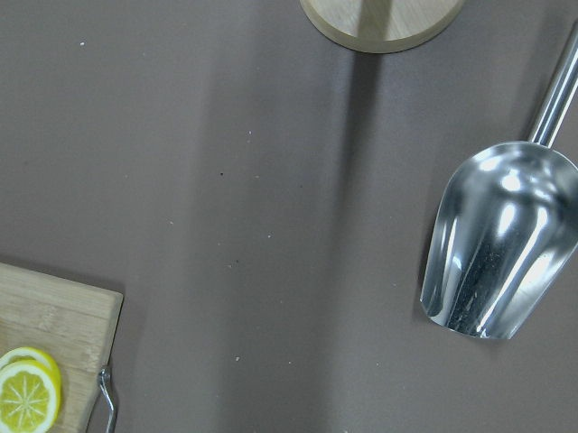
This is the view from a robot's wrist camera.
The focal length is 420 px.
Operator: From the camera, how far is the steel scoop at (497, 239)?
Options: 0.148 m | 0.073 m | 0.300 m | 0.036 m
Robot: 0.300 m
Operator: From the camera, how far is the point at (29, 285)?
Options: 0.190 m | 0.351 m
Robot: 0.351 m
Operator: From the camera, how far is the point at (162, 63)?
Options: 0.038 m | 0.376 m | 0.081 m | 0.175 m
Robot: 0.376 m
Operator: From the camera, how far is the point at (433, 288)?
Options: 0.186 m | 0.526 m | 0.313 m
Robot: 0.313 m
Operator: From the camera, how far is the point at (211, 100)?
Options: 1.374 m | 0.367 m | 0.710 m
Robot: 0.367 m
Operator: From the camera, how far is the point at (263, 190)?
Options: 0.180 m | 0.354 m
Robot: 0.354 m
